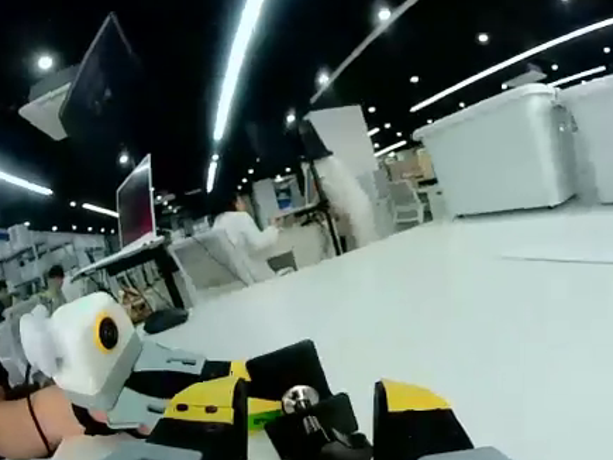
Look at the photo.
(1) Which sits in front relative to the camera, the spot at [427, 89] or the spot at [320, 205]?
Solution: spot at [320, 205]
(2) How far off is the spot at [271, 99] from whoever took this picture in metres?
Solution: 4.38
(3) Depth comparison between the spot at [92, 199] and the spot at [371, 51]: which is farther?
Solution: spot at [92, 199]
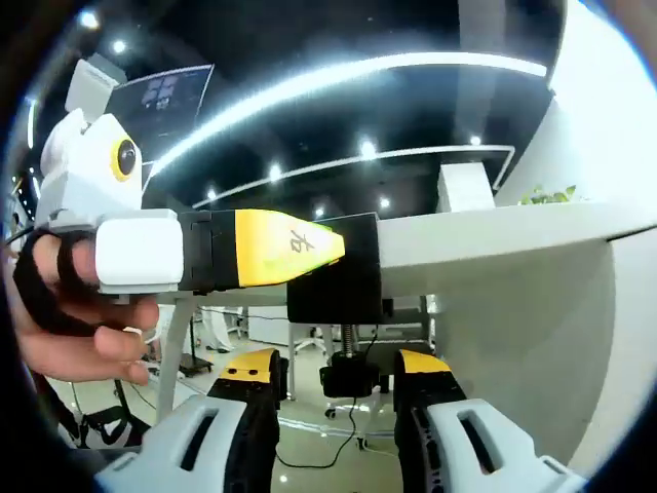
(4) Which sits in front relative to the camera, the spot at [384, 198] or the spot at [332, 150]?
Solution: spot at [332, 150]
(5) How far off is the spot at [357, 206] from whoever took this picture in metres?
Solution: 4.82
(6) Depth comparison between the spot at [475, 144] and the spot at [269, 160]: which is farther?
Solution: spot at [269, 160]
